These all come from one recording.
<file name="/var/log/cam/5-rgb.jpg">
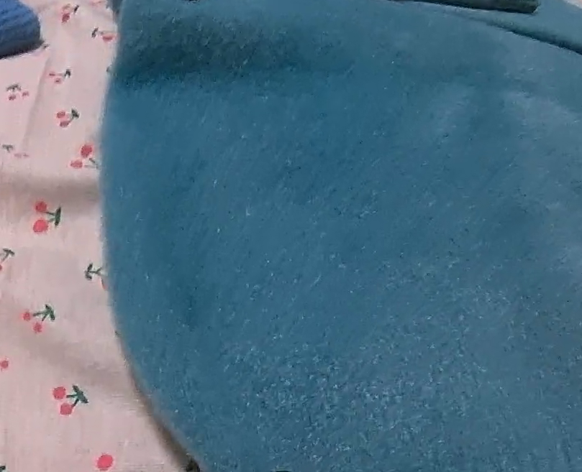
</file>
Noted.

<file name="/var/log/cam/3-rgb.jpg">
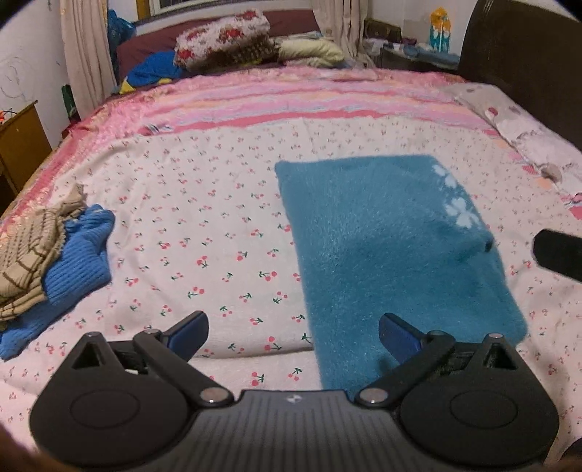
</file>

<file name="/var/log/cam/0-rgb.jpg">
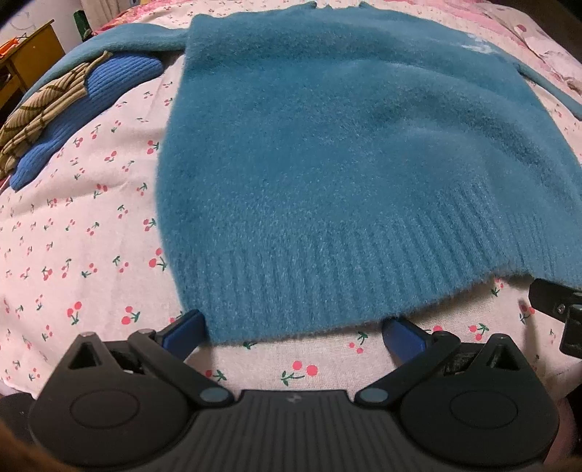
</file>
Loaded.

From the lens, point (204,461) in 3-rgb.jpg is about 1.5 inches away.
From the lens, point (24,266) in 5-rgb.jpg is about 7.2 inches away.
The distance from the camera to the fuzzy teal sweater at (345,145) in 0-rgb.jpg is 6.7 inches.
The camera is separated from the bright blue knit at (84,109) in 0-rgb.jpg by 8.0 inches.
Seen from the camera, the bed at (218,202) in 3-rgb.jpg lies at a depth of 15.0 inches.
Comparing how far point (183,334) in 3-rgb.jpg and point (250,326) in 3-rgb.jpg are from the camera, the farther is point (250,326) in 3-rgb.jpg.
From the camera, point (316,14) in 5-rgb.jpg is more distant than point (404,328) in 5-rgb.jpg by 3.4 inches.
